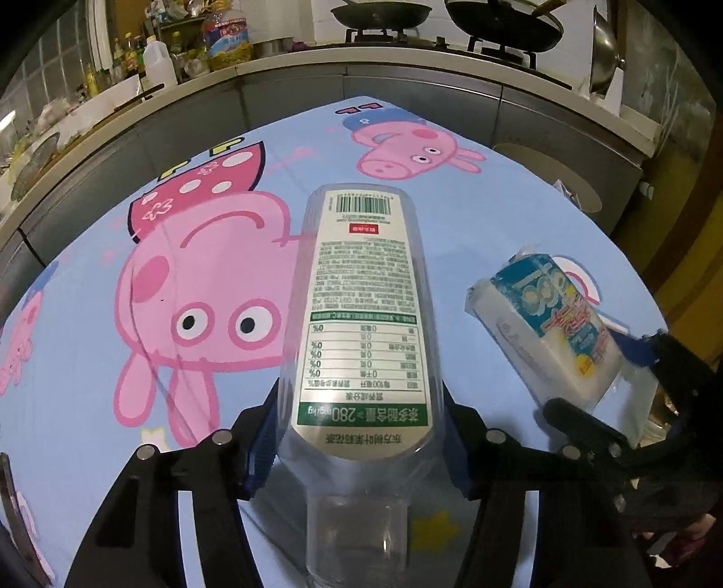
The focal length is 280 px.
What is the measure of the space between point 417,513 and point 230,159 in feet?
1.29

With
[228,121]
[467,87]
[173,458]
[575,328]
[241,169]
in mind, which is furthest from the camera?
[228,121]

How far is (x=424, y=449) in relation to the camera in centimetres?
7.5

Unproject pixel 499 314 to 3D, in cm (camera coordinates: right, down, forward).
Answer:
(7.9, 0.2, 14.0)

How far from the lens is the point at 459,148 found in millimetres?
285

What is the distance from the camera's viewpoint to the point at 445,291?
6.82 inches

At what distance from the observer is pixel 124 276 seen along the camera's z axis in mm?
187

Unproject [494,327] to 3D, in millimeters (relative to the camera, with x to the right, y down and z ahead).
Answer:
(79, 10, 147)

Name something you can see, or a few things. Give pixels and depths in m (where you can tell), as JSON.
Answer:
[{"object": "clear plastic bottle", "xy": [362, 316]}, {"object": "blue cartoon tablecloth", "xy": [90, 361]}, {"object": "packet", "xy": [552, 329], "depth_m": 0.122}]

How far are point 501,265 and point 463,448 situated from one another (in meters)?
0.16

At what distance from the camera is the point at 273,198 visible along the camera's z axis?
0.744 feet

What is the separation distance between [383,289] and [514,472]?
0.243ft

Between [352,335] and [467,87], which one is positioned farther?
[467,87]

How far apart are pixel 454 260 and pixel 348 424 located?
0.15m

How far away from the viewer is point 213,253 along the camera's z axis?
0.19m

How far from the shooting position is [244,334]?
0.515 feet

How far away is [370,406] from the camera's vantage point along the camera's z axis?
7.7cm

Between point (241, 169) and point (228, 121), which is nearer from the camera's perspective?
point (241, 169)
